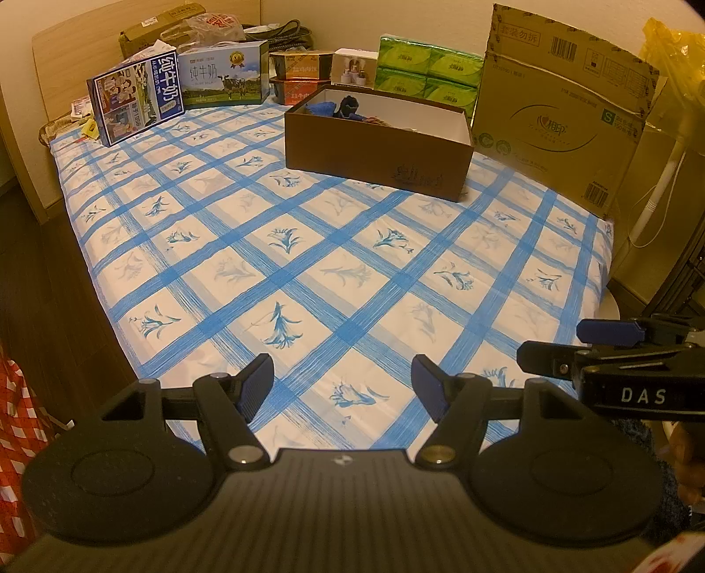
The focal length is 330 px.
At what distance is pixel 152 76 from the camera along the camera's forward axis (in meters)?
0.709

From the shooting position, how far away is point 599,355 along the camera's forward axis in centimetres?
11.6

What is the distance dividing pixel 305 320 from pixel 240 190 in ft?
1.013

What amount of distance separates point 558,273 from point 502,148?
392 millimetres

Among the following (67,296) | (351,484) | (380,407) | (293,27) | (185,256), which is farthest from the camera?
(293,27)

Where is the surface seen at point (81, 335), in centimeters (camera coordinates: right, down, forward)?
(-118.3, 25.5, 112.6)

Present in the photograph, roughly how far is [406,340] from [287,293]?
15.6 cm

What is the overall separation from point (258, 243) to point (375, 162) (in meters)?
0.260

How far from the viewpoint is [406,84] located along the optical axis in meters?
0.719

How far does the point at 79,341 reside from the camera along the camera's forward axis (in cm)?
110.6

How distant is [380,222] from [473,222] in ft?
0.554

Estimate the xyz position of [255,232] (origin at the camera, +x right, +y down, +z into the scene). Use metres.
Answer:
(-0.132, -0.070, 0.484)

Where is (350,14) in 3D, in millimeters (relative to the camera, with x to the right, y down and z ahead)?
(38, -1273, 1203)

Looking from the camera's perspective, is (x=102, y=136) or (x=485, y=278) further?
(x=102, y=136)

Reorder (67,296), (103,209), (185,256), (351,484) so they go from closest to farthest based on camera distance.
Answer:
(351,484)
(185,256)
(103,209)
(67,296)

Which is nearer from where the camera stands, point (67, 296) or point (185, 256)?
point (185, 256)

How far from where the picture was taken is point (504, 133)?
670mm

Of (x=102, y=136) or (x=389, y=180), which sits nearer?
(x=389, y=180)

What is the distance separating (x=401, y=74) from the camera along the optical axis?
2.315ft

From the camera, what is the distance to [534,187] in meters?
0.637

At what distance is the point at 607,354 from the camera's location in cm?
11.3

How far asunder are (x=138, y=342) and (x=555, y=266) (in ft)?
2.078

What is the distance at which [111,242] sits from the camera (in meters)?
0.453
